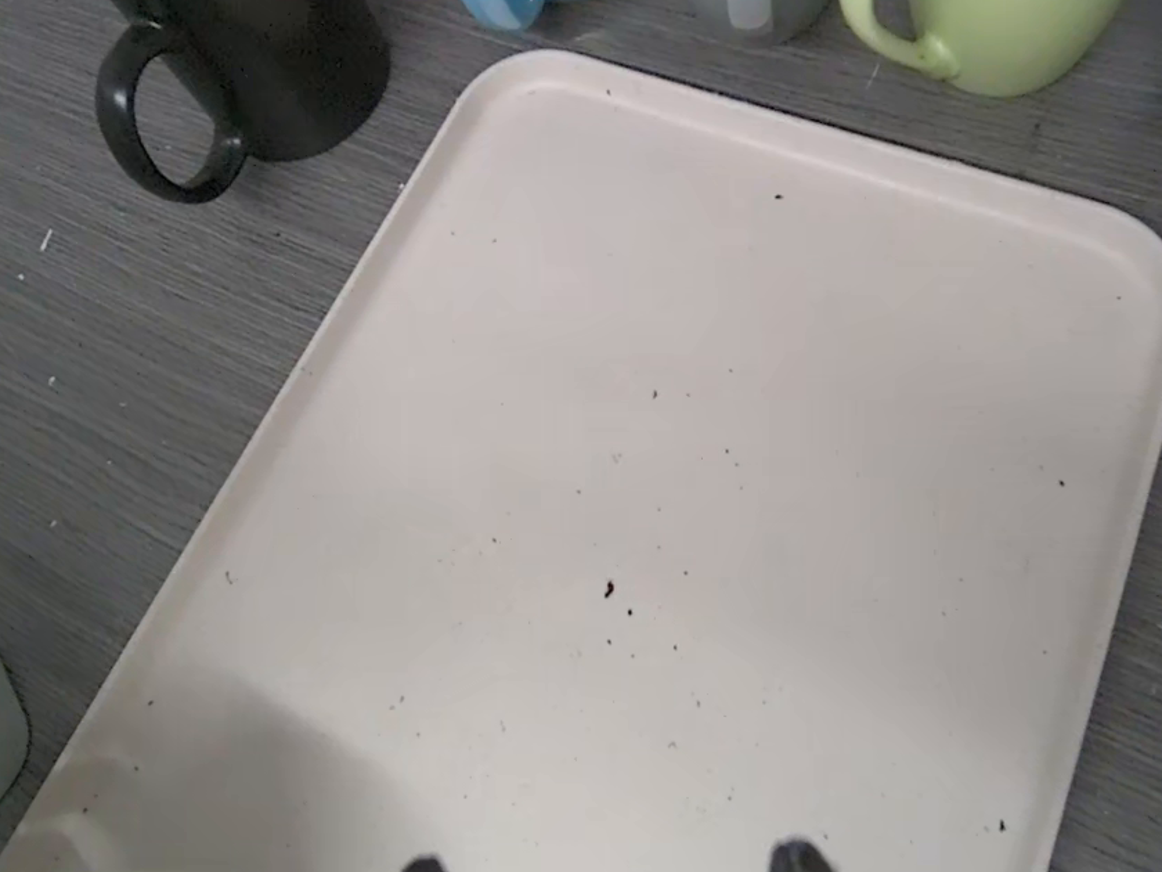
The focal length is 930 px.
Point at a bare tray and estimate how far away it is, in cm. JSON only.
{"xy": [642, 375], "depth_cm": 32.1}
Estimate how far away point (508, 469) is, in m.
0.316
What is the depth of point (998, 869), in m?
0.244
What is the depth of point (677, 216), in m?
0.344
